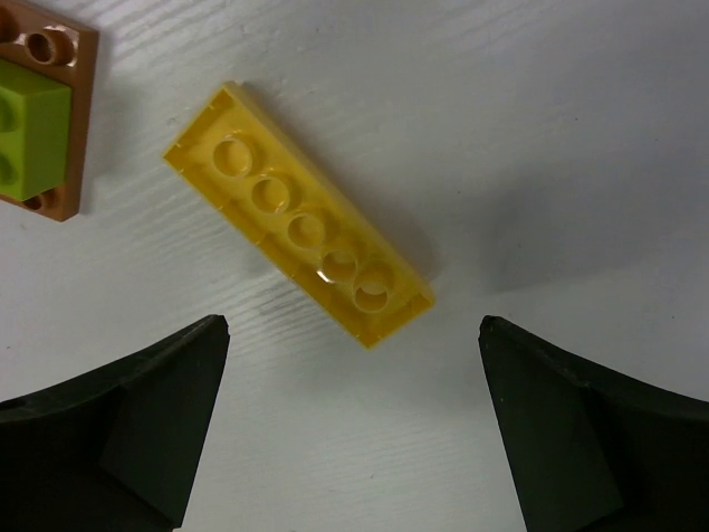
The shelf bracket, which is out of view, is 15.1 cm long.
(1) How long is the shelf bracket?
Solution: The shelf bracket is 15.1 cm long.
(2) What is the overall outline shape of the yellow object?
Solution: A long rectangle
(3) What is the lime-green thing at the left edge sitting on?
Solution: The lime-green thing is sitting on a flat brown piece with round studs.
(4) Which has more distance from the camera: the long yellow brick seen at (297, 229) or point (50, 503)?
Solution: the long yellow brick seen at (297, 229)
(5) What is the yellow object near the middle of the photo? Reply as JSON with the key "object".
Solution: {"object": "toy building brick"}
